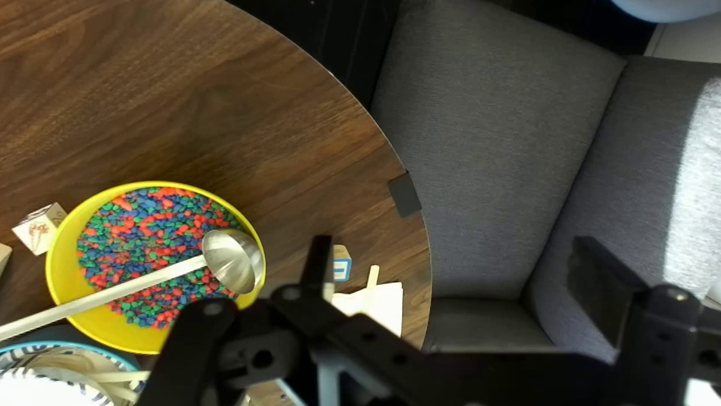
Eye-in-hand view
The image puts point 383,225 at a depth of 50.3 cm.
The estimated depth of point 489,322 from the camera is 137.5 cm.
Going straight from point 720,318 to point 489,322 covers 134.7 cm.
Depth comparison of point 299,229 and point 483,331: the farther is point 483,331.
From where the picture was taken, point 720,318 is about 11.3 cm away.
